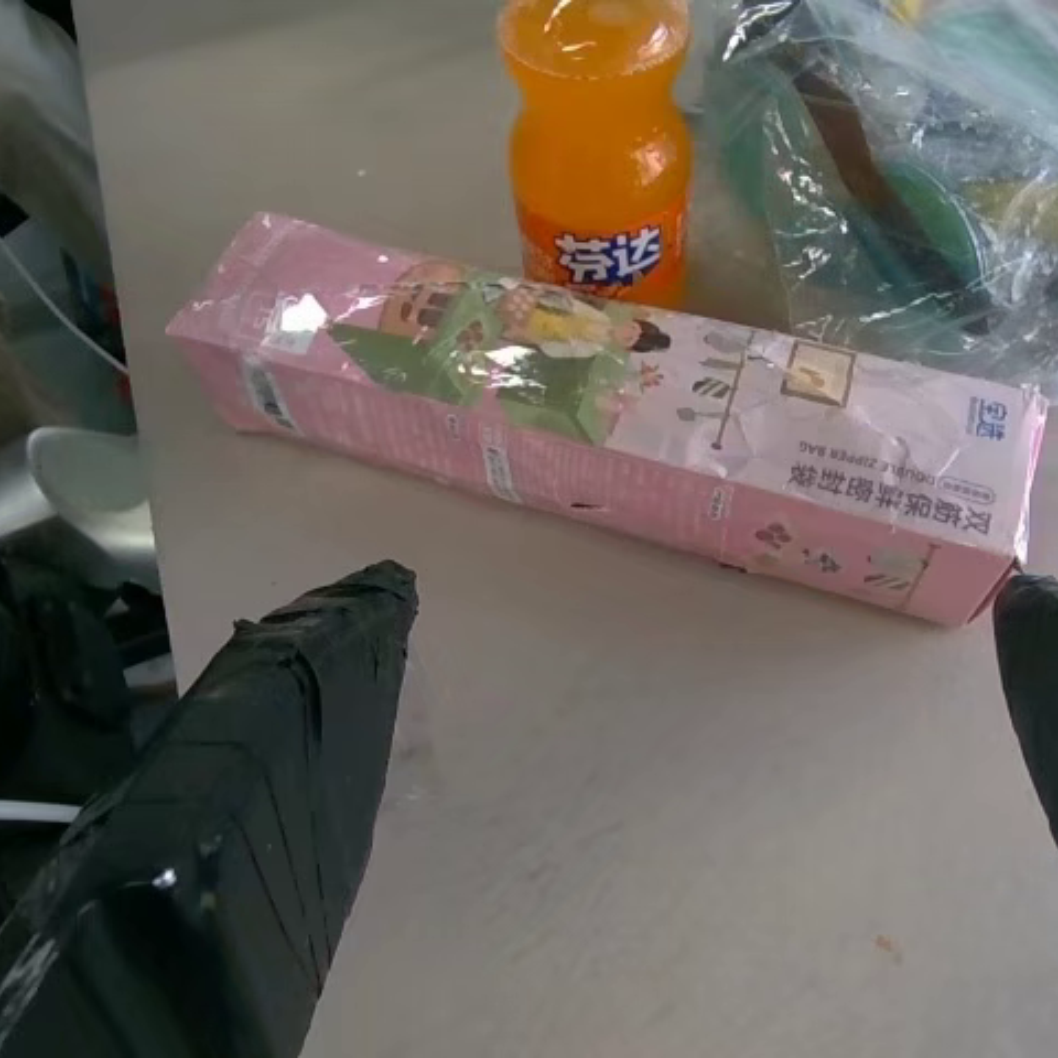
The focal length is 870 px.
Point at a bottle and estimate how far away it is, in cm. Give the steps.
Position in the image: (602, 148)
Endpoints: (510, 153), (688, 153)
Size in the image = 688 - 510 = 178 px
True size: about 5.6 cm
Distance from the camera = focal length * true size / size in the image = 870 * 5.6 / 178 = 27.4 cm
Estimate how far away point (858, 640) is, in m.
0.262
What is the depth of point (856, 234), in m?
0.321
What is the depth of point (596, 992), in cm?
22.2
